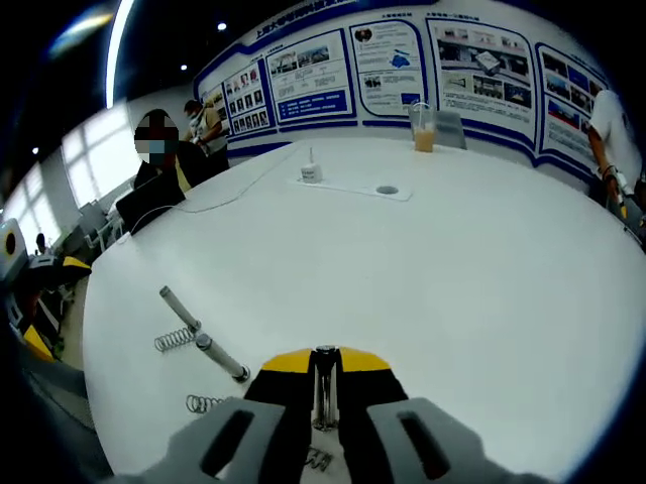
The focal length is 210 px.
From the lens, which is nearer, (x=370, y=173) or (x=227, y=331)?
(x=227, y=331)

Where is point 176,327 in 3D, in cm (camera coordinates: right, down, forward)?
(-16.9, 8.8, 18.3)

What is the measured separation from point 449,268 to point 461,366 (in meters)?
0.112

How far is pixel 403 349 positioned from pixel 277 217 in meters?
0.281

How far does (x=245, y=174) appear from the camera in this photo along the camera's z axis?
2.052 feet

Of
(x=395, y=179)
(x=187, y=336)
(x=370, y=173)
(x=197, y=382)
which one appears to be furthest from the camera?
(x=370, y=173)

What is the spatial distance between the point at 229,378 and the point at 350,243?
0.202 metres

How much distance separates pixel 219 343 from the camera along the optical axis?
167 millimetres

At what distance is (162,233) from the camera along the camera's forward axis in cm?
39.5

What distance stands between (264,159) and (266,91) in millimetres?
2361

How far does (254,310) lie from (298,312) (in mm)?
46

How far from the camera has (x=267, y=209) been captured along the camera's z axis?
1.250 ft

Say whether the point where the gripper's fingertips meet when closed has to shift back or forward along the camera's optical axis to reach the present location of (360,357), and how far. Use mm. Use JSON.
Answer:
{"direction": "back", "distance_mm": 34}

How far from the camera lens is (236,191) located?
504 mm

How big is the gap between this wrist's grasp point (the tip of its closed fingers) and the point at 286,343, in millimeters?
57

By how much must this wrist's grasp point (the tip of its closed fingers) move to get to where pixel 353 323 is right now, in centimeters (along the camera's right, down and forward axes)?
(1.9, 0.2, 4.8)

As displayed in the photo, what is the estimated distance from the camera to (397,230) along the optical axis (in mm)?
272

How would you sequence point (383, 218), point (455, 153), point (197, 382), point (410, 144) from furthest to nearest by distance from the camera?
1. point (410, 144)
2. point (455, 153)
3. point (383, 218)
4. point (197, 382)

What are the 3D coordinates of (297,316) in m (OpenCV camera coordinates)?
(-0.027, 0.061, 0.186)

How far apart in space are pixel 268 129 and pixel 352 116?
1.378m

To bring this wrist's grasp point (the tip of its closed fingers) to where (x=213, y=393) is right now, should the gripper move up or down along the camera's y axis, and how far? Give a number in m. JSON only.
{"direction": "down", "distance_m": 0.057}

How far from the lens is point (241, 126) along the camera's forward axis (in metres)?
2.897

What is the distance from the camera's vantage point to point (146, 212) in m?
0.473

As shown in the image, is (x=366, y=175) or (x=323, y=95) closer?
(x=366, y=175)

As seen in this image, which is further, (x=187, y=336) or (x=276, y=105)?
(x=276, y=105)

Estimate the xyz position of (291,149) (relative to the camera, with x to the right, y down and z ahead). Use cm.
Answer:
(-15.7, -44.1, 85.9)

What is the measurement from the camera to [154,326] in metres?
0.184
